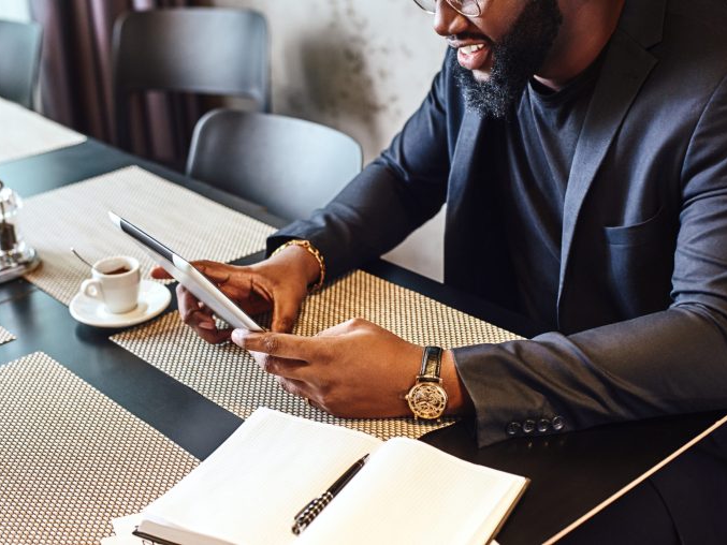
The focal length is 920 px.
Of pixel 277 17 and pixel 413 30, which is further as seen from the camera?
pixel 277 17

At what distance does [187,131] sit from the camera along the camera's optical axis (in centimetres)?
329

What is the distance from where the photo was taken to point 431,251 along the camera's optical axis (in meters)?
2.70

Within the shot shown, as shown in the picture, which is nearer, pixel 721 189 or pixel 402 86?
pixel 721 189

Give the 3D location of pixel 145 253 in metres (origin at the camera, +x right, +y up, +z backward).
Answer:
(-0.34, 0.03, -1.43)

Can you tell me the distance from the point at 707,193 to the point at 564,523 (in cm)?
47

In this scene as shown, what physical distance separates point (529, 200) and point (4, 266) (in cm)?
80

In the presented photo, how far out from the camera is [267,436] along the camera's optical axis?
958 mm

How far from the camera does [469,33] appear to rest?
4.32 ft

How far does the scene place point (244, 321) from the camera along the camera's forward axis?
3.50 feet

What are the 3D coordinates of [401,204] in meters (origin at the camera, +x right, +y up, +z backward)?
(0.06, 0.11, -1.53)

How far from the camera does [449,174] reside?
1539 mm

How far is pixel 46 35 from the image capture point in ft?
9.85

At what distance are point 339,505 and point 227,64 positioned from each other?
2.00 meters

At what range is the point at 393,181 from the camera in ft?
5.05

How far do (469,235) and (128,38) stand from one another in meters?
1.62

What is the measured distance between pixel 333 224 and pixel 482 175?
0.26 meters

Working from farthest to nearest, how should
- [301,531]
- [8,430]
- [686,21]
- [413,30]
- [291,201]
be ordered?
[413,30] > [291,201] > [686,21] > [8,430] > [301,531]

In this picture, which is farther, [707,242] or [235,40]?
[235,40]

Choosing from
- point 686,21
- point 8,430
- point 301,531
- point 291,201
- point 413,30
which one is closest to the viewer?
point 301,531

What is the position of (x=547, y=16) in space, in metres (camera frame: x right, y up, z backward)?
(0.25, 0.35, -1.28)

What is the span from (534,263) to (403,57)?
1.20 metres

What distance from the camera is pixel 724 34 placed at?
3.87ft
